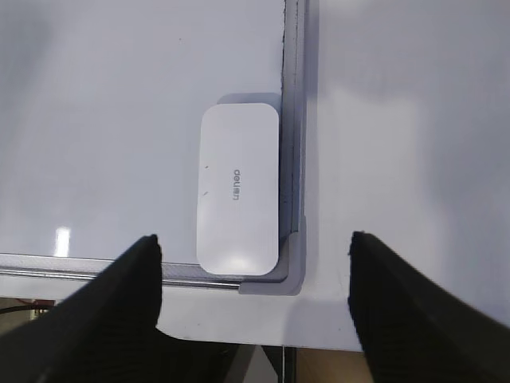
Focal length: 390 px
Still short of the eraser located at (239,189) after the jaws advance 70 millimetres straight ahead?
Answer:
Yes
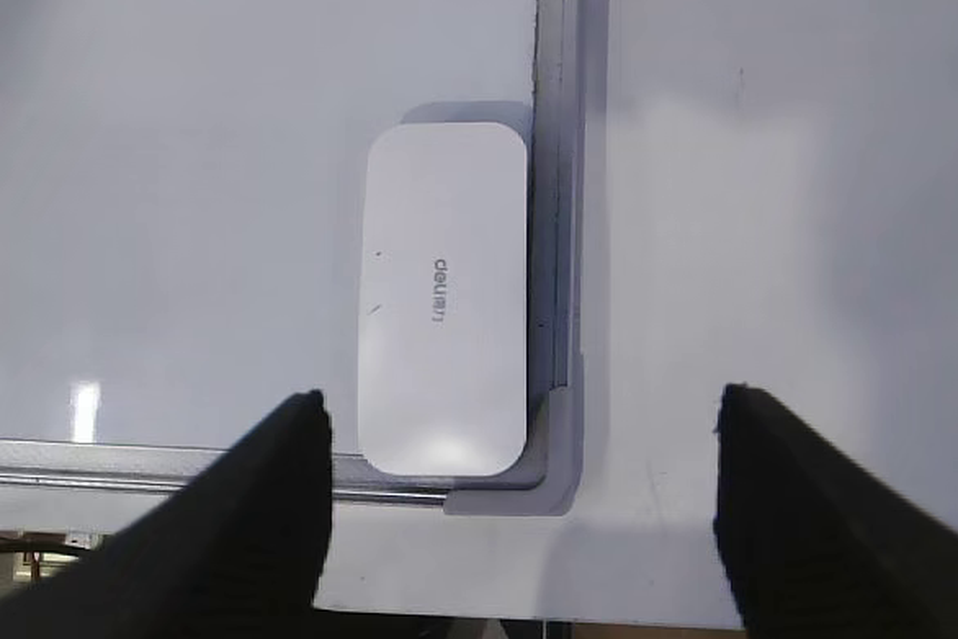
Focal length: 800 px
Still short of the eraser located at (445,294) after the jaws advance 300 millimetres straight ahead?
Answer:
No
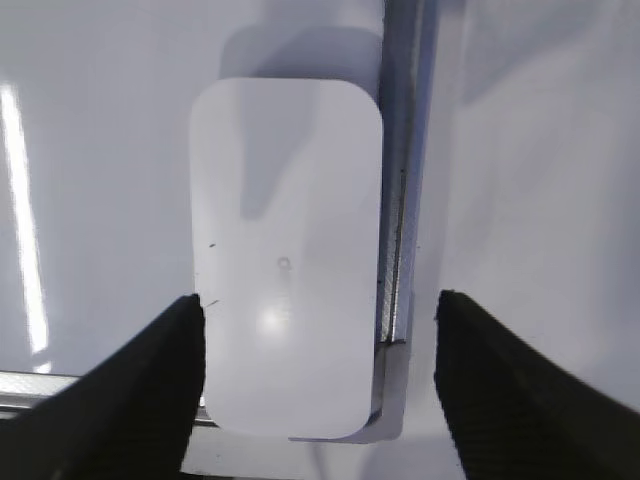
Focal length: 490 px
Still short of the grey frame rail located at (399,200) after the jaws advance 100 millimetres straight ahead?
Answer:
No
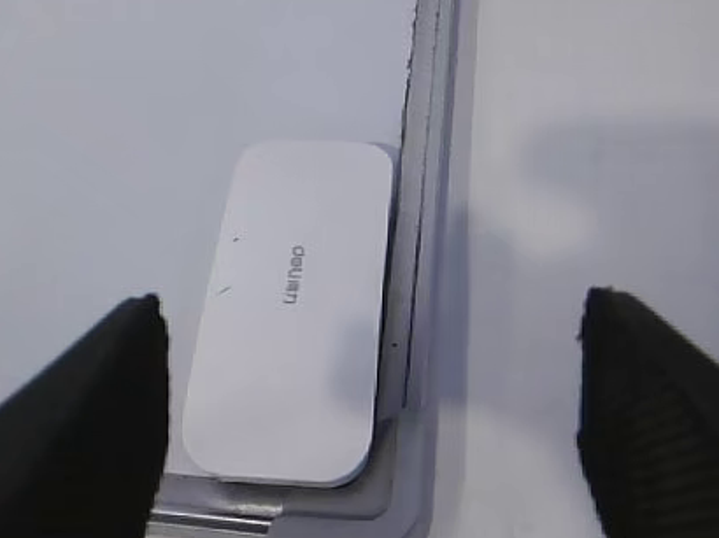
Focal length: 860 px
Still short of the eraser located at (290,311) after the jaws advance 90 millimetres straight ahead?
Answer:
Yes
